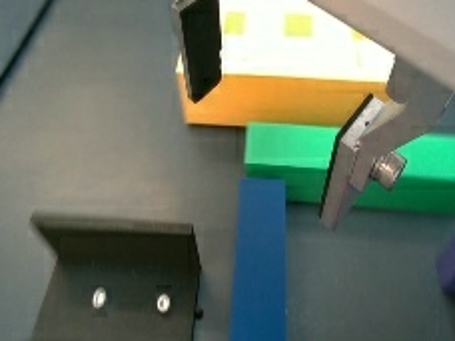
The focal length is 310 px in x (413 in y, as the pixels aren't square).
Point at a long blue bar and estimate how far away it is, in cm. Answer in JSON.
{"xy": [256, 314], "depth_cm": 20.4}
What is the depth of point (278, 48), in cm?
30.1
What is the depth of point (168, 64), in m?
0.376
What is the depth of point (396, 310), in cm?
24.2
